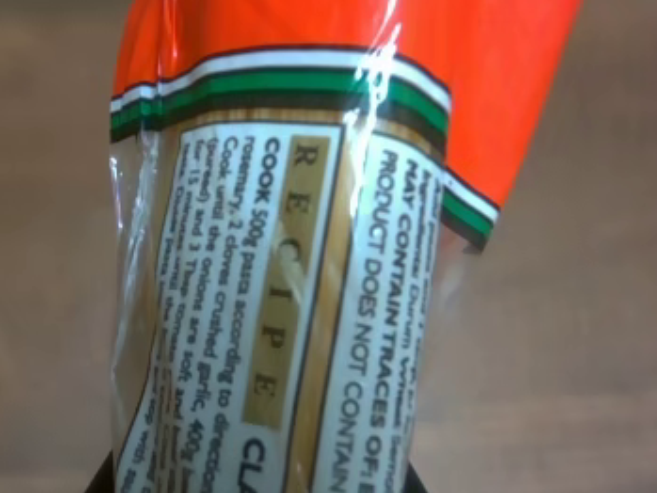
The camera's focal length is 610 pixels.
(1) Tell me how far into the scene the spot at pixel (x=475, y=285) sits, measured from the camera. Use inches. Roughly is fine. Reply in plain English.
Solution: Its depth is about 18 inches.
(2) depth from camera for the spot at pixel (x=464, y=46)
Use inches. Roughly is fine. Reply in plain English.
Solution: 3 inches from the camera.
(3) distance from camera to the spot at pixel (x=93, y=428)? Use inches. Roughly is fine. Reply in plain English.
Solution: The camera is 14 inches from the spot at pixel (x=93, y=428).
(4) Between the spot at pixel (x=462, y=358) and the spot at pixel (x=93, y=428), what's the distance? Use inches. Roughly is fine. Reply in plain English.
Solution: Best guess: 10 inches.
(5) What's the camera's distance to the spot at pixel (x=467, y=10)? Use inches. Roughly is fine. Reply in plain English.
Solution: That's 3 inches.
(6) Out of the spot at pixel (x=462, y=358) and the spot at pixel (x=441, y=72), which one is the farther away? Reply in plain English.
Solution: It's the spot at pixel (x=462, y=358).
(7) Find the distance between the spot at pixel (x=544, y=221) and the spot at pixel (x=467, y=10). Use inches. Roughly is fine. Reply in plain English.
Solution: approx 18 inches
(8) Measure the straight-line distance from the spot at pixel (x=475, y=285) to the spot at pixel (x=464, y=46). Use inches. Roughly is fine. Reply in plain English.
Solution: Roughly 16 inches.
